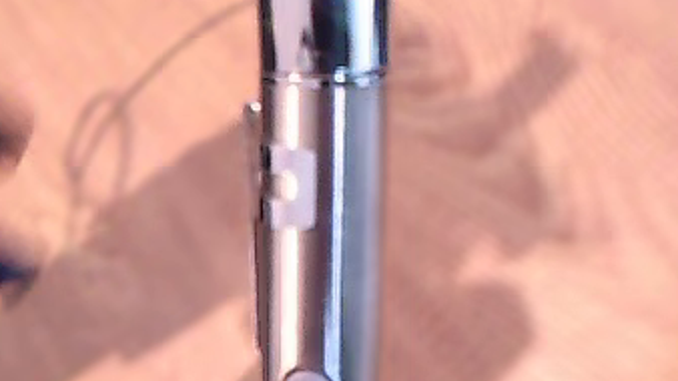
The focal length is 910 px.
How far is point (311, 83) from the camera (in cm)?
10.4
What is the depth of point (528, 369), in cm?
31.7
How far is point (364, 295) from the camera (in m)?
0.113
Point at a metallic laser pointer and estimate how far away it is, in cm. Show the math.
Pixel: (315, 121)
Edges: (258, 290), (378, 292)
Size in the image = √((378 − 258)² + (292 − 290)²) = 120 px
Physical size ≈ 1.5 cm
Distance = focal length × physical size / size in the image = 910 × 1.5 / 120 = 11.4 cm
